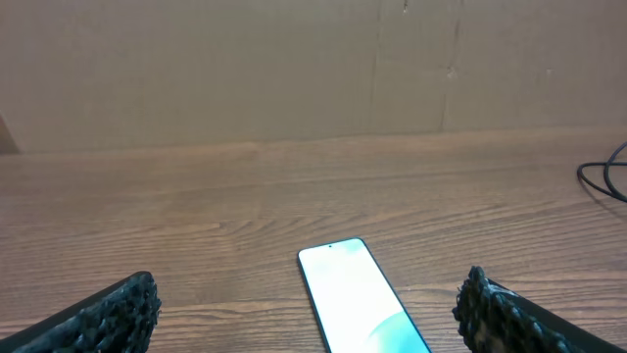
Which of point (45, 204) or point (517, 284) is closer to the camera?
point (517, 284)

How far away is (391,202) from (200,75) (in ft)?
1.288

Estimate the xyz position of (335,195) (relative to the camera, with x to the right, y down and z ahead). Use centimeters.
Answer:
(3.0, 2.6, 44.9)

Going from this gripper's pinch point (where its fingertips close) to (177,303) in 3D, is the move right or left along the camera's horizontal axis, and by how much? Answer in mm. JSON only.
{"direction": "left", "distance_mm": 127}

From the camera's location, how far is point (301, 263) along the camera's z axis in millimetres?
329

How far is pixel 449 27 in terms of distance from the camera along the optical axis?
55.3 cm

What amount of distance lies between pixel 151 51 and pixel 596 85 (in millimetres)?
839

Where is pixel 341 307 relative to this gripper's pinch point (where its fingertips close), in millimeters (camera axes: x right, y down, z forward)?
(25, 81, 184)

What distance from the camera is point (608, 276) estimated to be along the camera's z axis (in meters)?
0.313

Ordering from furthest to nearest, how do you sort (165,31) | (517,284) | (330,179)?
(165,31)
(330,179)
(517,284)

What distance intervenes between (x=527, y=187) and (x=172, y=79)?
0.595 meters

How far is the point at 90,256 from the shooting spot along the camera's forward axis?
1.163 feet

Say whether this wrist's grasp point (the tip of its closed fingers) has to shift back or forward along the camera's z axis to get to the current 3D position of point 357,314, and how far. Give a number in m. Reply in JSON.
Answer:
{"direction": "forward", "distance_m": 0.177}

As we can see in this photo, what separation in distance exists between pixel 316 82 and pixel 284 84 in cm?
5.9

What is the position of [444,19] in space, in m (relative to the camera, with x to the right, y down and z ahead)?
(0.225, -0.273, 0.547)

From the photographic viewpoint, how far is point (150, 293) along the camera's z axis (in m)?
0.092

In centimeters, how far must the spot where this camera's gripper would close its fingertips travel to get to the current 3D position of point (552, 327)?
5.9

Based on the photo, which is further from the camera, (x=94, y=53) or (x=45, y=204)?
(x=94, y=53)

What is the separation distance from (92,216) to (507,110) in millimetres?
741

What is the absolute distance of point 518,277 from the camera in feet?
1.031

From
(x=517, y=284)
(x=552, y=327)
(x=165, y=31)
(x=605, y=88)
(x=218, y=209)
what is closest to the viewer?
(x=552, y=327)

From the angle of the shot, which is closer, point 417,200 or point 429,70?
point 417,200

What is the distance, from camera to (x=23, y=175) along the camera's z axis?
0.528m

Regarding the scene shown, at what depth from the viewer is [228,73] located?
22.02 inches

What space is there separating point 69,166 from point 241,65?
351 mm

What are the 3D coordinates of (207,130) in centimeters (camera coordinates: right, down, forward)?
(-20.3, -8.7, 60.5)

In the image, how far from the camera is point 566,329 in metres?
0.063
